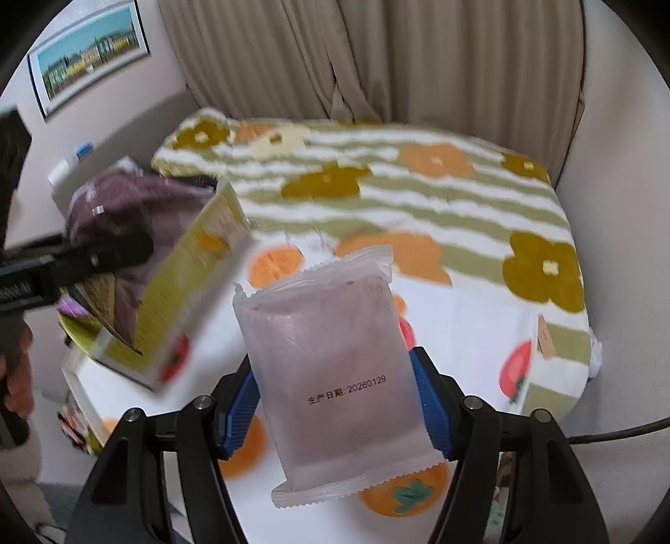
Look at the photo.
Using depth, how far is the spot at pixel <449, 139> from the spot at pixel <357, 92>? (in inches) Format: JSON
Answer:
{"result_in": 20.7}
I need the actual distance from the spot at pixel <327, 381> to the spot at pixel <386, 186>, not the on-screen one. (in inches) Format: JSON
Answer:
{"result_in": 31.6}
At what distance from the camera does the spot at pixel <327, 381> appear? (in inches) Format: JSON
Answer:
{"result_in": 3.8}
Distance, the spot at pixel <323, 96> to the spot at pixel <423, 260>? (in inches) Format: JSON
Answer:
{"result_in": 44.4}
